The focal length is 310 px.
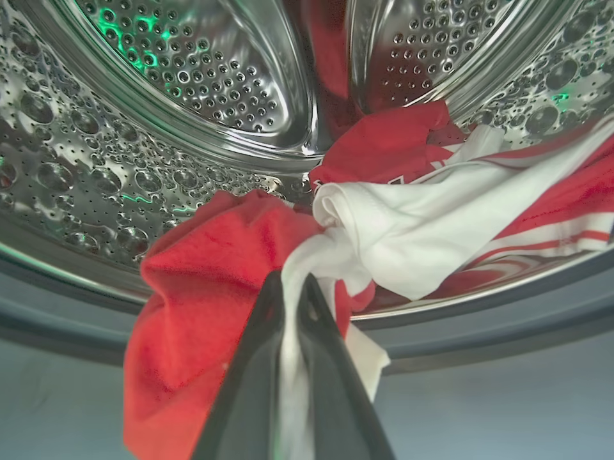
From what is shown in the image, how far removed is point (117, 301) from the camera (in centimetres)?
13.9

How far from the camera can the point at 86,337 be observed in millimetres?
123

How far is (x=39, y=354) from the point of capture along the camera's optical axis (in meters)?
0.107

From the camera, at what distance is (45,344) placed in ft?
0.361

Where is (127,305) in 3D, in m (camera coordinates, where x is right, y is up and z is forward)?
(-0.085, -0.036, 0.142)

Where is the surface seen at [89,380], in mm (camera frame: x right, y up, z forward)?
(-85, -59, 116)

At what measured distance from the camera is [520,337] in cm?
13.4

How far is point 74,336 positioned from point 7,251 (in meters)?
0.043

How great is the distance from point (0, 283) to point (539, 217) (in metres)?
0.210

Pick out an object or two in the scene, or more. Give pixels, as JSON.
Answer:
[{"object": "clothes", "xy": [421, 230]}, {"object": "grey rubber ring", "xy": [5, 300]}, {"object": "drum", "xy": [183, 84]}]

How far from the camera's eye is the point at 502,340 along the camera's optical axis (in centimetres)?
13.7

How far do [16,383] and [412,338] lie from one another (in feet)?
0.530

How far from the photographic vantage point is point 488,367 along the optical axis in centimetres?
13.5

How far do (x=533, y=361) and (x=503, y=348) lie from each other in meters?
0.011

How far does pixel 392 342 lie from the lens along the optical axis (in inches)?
6.12
